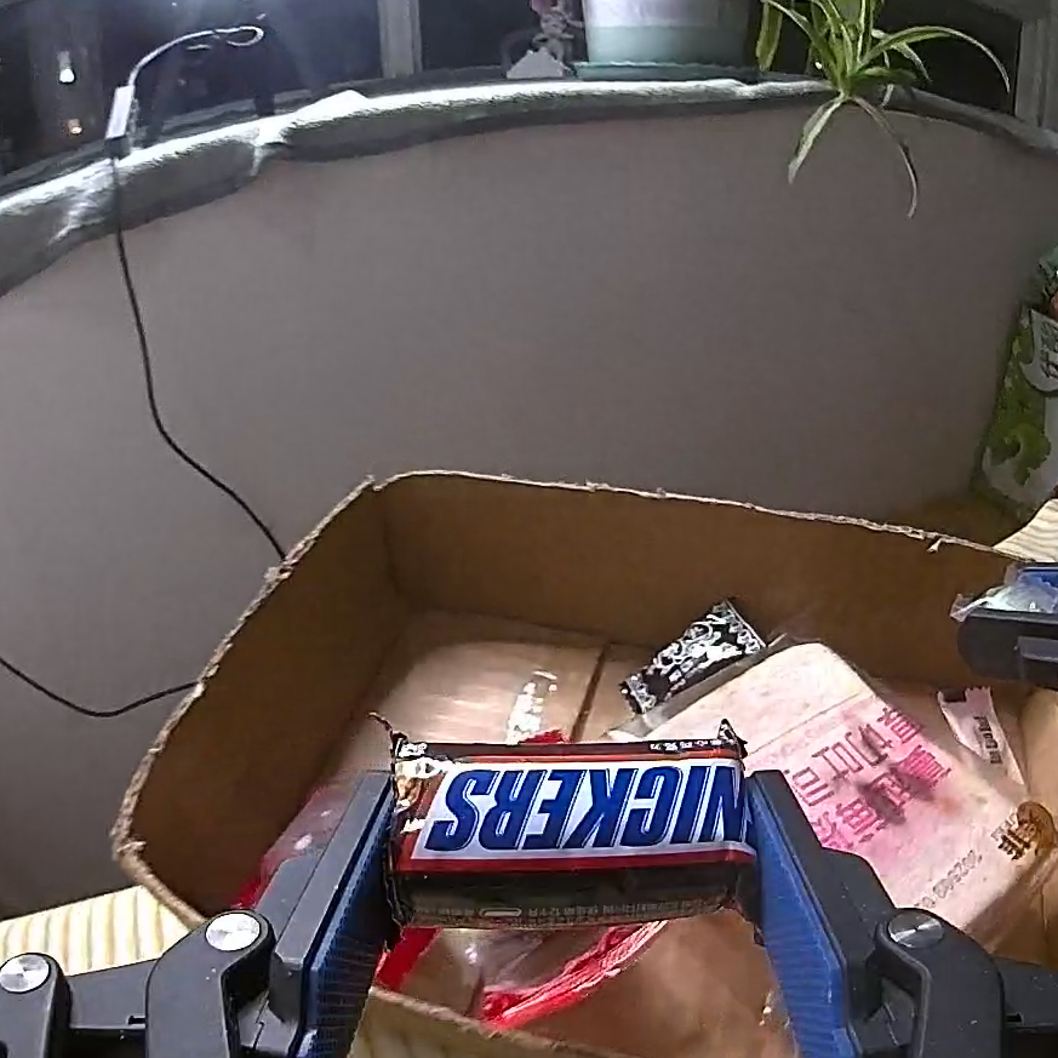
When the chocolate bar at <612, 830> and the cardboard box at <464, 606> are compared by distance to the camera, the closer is the chocolate bar.
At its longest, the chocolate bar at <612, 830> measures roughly 5.1 cm.
